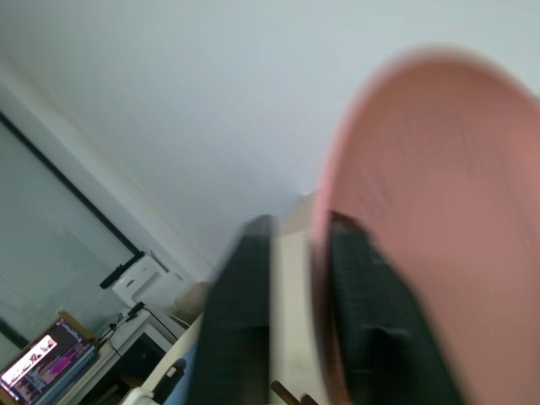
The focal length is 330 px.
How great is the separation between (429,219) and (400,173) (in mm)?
24

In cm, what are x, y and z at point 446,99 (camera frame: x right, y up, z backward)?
(8.6, 4.9, -15.8)

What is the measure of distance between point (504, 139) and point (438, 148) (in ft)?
0.161

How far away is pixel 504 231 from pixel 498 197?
0.67 inches

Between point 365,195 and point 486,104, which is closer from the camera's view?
point 365,195

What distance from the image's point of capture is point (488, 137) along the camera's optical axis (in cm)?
16.9

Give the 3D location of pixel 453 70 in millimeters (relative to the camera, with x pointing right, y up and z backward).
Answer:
(88, 62, -155)

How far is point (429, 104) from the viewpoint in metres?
0.153

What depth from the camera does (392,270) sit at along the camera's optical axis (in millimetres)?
71

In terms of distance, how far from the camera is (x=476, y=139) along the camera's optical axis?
16.5 cm

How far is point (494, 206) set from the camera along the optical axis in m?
0.164

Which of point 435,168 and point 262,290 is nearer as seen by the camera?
point 262,290

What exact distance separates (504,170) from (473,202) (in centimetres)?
3.2

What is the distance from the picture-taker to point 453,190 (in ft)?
0.499

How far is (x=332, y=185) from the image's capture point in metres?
0.100

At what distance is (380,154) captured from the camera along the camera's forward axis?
130 mm

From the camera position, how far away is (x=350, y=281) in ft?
0.224

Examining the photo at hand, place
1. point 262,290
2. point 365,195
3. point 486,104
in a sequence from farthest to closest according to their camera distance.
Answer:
point 486,104, point 365,195, point 262,290

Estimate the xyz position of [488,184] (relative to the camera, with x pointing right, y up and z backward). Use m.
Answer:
(0.111, 0.009, -0.165)

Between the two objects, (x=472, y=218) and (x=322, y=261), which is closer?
(x=322, y=261)

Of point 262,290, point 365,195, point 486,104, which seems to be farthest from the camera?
point 486,104

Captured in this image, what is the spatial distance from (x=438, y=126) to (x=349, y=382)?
13.1 cm

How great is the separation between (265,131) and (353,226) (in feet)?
2.737
